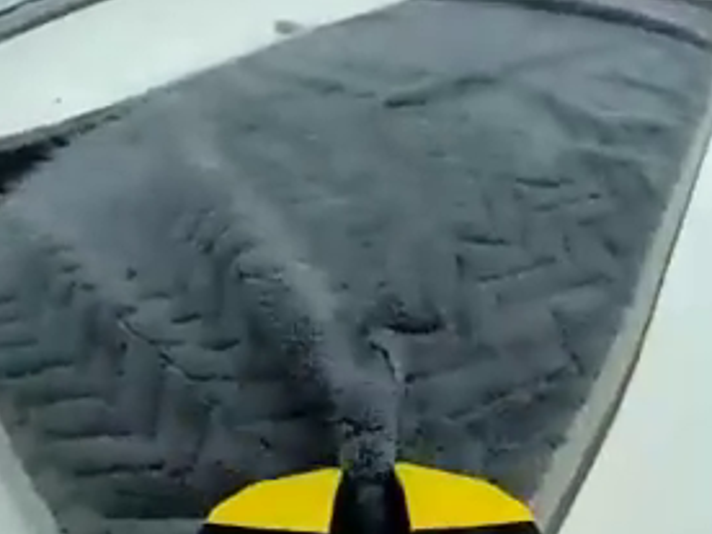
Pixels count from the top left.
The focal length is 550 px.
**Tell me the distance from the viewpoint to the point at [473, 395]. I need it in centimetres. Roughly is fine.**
Approximately 14 cm.

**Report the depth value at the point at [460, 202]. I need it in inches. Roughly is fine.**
Its depth is about 8 in.

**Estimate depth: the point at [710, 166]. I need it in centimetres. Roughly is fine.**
Looks like 22 cm.

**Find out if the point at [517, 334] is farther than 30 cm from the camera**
nope

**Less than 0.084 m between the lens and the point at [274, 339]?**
nope

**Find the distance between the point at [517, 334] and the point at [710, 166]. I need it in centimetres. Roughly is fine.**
About 16 cm.

